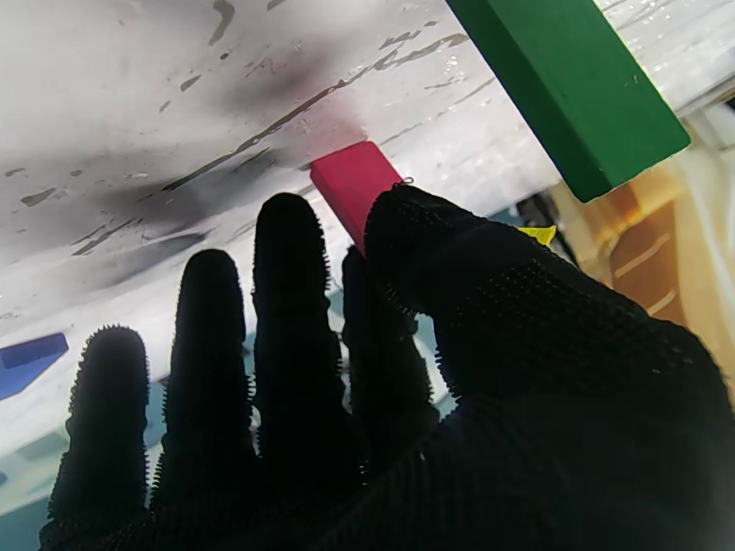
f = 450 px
Q1. Which of the spot at pixel [374, 247] or the spot at pixel [368, 419] is the shorter distance from the camera? Return JSON.
A1. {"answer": "spot at pixel [374, 247]"}

Q2. Figure out the depth difference between the spot at pixel [170, 507] and the closer spot at pixel [469, 477]
In m, please. Return JSON.
A2. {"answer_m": 0.041}

Q3. Looking at this photo, what's the depth of the spot at pixel [380, 248]? In m, please. Return JSON.
A3. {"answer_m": 0.080}

Q4. I need to know: is the spot at pixel [193, 192] over 0.06 m from the camera? Return JSON.
A4. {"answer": true}

Q5. How far away does the spot at pixel [696, 378] sit from the point where this was shot? In m, please. Return JSON.
A5. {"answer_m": 0.049}

